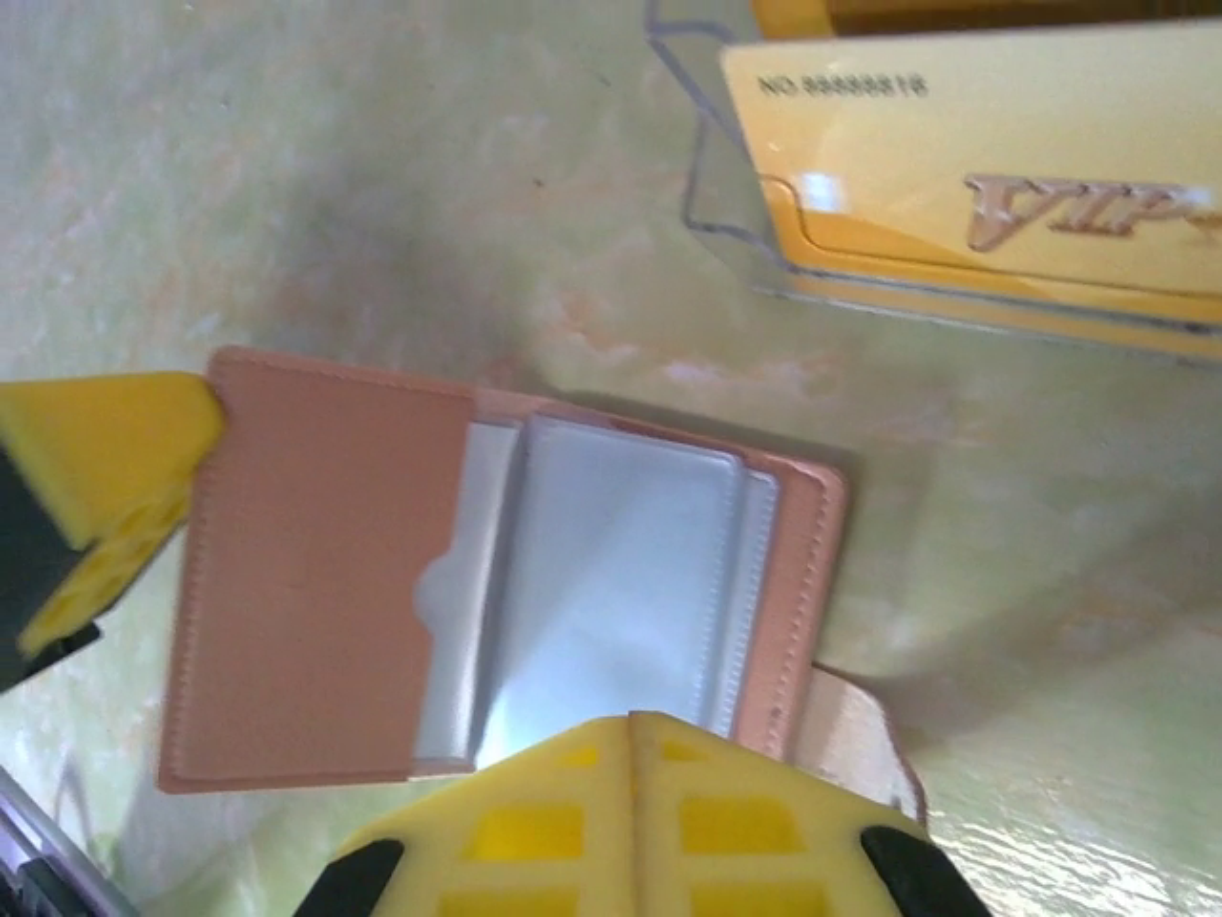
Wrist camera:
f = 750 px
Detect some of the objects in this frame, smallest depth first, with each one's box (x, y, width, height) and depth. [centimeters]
yellow VIP card: [724, 19, 498, 306], 9.8 cm
brown leather card wallet: [158, 348, 688, 445], 17.1 cm

